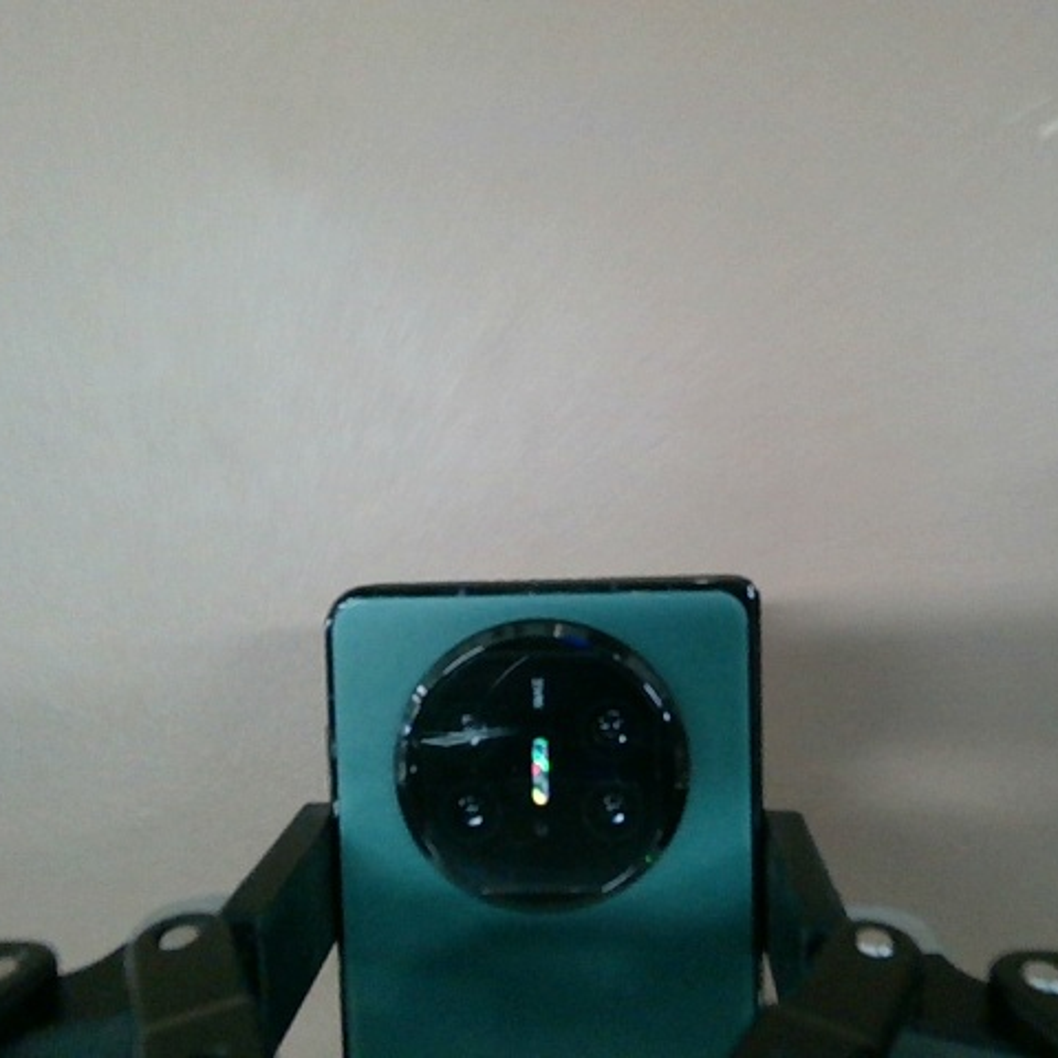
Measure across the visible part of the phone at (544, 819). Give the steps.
True size ≈ 7.1 cm
Endpoints: (338, 822), (761, 816)
Size in the image = √((761 − 338)² + (822 − 816)²) = 423 px
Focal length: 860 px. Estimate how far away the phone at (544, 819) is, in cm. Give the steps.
Depth = focal length × true size ÷ size in the image = 860 × 7.1 ÷ 423 = 14.4 cm
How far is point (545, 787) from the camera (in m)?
0.136
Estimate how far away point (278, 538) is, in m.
0.212
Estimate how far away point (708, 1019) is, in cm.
14.3
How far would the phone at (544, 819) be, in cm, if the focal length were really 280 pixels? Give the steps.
Depth = focal length × true size ÷ size in the image = 280 × 7.1 ÷ 423 = 4.7 cm
